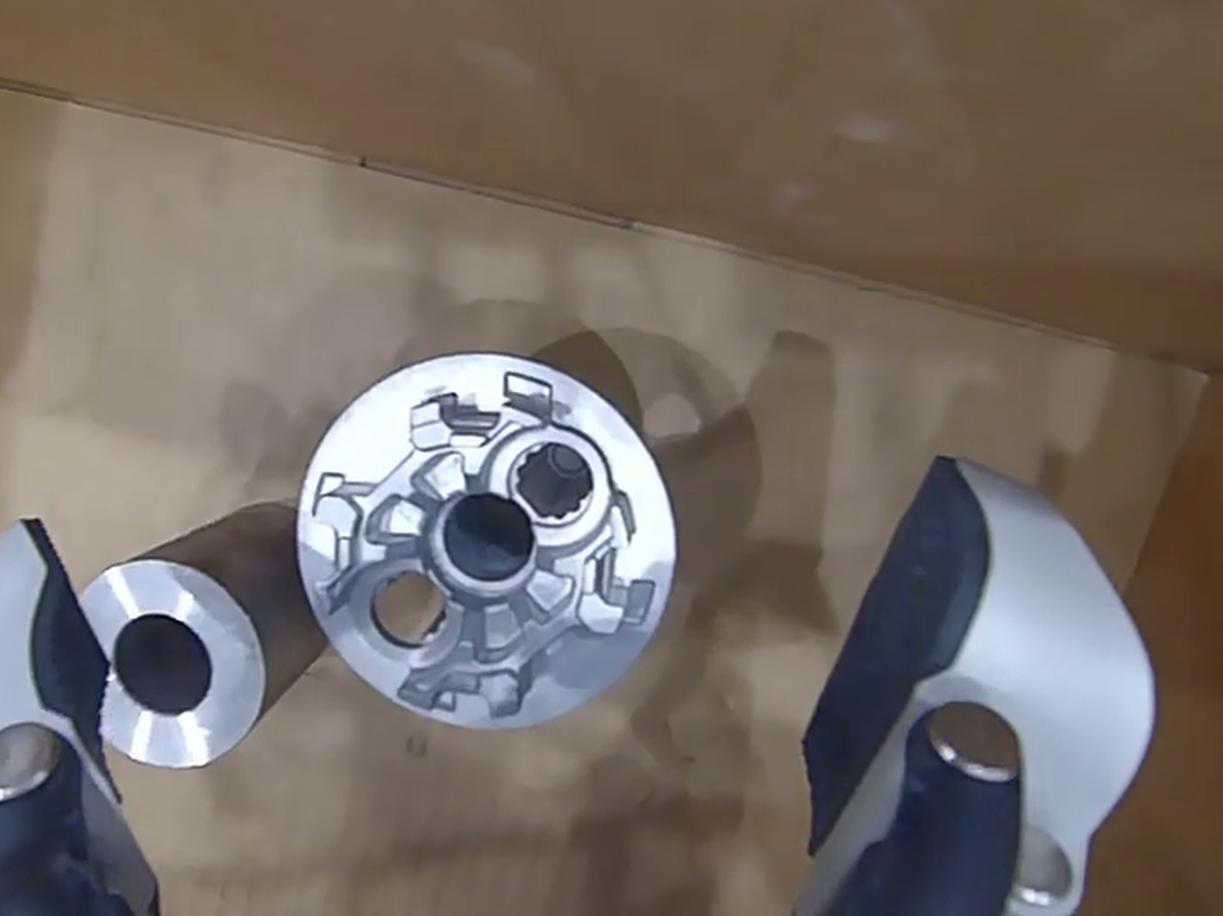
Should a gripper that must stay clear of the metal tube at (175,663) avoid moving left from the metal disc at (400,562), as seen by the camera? Yes.
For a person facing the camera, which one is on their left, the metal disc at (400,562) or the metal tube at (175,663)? The metal disc.
